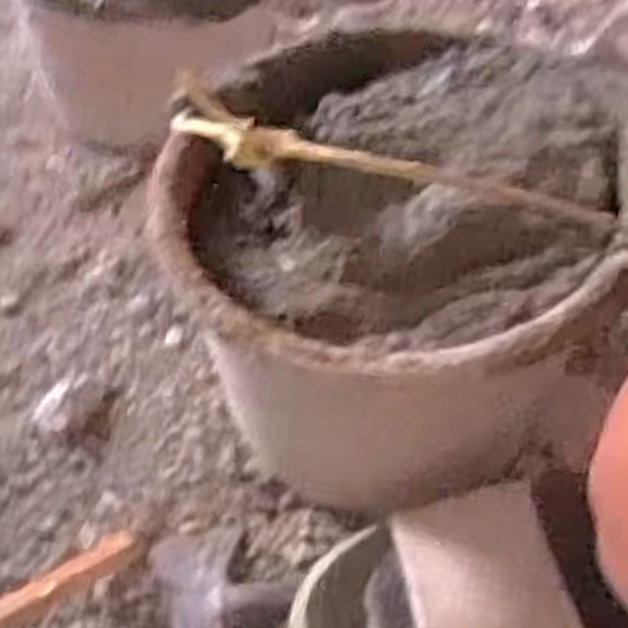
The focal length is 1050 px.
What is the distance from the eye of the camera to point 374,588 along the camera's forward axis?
0.553m

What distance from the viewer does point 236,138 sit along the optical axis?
0.395 m

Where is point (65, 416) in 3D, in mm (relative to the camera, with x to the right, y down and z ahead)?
(-160, 66, 658)

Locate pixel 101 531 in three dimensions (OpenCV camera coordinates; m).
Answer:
(-0.127, 0.130, 0.610)

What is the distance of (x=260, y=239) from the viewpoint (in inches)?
21.92

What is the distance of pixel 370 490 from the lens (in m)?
0.612

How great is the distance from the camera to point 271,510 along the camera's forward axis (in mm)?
634

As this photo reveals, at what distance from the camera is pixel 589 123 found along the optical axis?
0.613 meters

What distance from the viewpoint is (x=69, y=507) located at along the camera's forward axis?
2.028ft

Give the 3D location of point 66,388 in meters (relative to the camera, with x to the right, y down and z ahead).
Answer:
(-0.161, 0.049, 0.667)

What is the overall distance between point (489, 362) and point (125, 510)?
0.859 ft

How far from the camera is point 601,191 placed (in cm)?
60.3

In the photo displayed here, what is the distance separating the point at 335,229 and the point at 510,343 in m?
0.128

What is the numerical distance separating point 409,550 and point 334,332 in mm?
116

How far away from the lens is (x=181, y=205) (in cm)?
53.5
